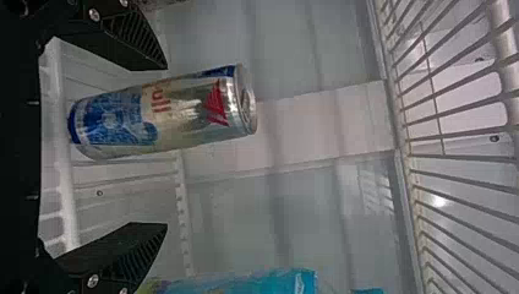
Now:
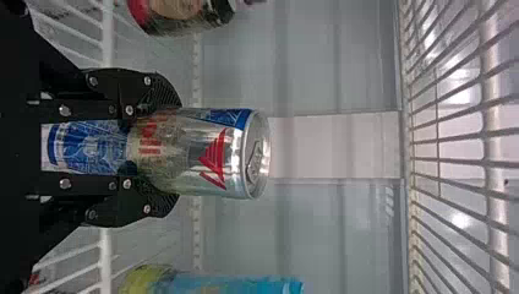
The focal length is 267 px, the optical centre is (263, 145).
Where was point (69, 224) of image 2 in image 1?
on the gripper
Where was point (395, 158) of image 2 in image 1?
[387, 128]
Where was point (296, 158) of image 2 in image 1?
[284, 143]
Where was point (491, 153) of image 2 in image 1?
[511, 83]
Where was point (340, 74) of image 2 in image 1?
[318, 50]
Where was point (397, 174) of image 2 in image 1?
[391, 145]
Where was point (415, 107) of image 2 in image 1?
[401, 71]
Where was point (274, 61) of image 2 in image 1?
[247, 45]
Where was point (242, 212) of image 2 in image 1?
[232, 210]
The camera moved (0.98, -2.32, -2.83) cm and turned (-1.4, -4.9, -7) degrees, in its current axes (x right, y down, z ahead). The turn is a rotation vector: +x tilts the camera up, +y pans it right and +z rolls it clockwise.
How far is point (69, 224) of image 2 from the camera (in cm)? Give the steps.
In image 1: it moves with the camera, so can't triangulate
Estimated depth: about 10.9 cm
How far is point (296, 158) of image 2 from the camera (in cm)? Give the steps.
In image 1: (284, 143)
Lens distortion: small
Corrected for the turn = (284, 143) rotated by (1.4, 4.9, 7) degrees = (308, 140)
Shift in y = 140 - 158 = -18 px
Pixels from centre = 140 - 145 = -5 px
Depth = (focal length * move down - pixels from centre * move ahead) / shift = (267 * (-2.32) - (-5) * (-2.83)) / (-18) = (-619.44 - 14.15) / (-18) = -633.59 / (-18) = 35.2 cm
